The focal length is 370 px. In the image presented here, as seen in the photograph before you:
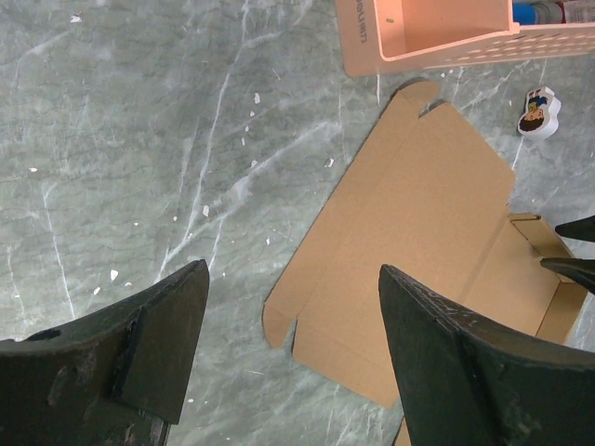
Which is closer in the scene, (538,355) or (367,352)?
(538,355)

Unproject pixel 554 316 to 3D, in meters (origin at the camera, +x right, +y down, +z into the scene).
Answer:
(0.293, 0.103, 0.408)

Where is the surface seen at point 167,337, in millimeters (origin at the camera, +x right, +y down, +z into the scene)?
(-38, 33, 106)

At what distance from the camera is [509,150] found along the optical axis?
36.0 cm

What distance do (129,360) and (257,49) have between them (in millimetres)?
216

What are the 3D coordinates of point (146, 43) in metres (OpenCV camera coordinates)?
(-0.088, -0.107, 0.212)

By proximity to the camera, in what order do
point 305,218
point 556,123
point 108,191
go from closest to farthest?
point 108,191 < point 305,218 < point 556,123

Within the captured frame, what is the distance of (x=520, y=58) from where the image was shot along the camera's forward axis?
340 millimetres

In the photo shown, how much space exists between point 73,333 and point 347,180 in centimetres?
22.9

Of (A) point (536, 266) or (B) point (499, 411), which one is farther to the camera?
(A) point (536, 266)

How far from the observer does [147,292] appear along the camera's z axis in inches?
4.20

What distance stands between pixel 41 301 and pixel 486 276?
374 millimetres

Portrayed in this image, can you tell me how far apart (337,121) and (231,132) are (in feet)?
0.27

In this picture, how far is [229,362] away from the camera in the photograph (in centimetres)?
25.6

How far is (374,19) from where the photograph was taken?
230 mm

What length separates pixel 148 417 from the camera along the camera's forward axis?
96mm

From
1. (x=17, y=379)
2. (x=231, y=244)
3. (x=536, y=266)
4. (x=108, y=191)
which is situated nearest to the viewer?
(x=17, y=379)

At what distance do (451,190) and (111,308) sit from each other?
30.9cm

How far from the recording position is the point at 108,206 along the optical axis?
213 millimetres

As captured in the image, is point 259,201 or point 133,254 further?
point 259,201

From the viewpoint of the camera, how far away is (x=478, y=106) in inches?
13.18

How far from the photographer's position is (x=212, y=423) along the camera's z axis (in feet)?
0.84
